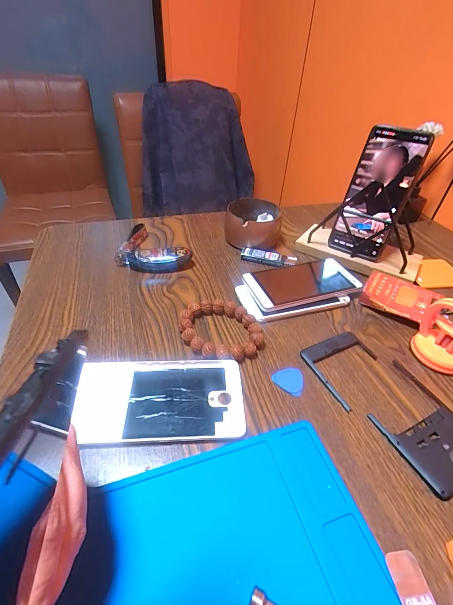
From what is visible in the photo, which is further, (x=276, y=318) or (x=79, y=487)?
(x=276, y=318)

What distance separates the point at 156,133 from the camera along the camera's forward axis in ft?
3.056

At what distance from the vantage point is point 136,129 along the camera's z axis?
3.098ft

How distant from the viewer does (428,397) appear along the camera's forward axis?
0.286m

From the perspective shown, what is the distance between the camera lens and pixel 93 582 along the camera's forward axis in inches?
7.07

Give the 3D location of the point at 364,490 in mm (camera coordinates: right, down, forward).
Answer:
(103, 140, 225)

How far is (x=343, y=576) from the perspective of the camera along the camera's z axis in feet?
0.614

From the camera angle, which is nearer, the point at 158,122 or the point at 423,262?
the point at 423,262

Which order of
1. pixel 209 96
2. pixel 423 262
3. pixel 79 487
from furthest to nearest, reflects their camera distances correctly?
pixel 209 96 > pixel 423 262 > pixel 79 487

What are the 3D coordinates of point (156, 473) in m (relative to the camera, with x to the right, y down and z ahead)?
(-0.052, 0.126, 0.223)

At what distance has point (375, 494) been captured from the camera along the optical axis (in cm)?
22.4

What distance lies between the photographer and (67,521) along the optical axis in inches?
5.52

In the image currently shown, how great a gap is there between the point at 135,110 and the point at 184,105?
0.506 feet

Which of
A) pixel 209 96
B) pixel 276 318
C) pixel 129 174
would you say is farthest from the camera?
pixel 129 174

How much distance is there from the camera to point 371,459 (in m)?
0.242

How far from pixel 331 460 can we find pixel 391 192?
0.339 meters

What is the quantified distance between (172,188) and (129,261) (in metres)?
0.616

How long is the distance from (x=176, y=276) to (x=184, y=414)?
0.654ft

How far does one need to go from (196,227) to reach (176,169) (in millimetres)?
483

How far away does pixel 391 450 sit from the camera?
24.8 centimetres

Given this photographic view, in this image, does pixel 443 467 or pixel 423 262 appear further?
pixel 423 262

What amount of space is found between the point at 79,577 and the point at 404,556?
201mm

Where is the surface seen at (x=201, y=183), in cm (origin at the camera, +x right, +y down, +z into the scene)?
(-8.0, -37.6, 96.2)
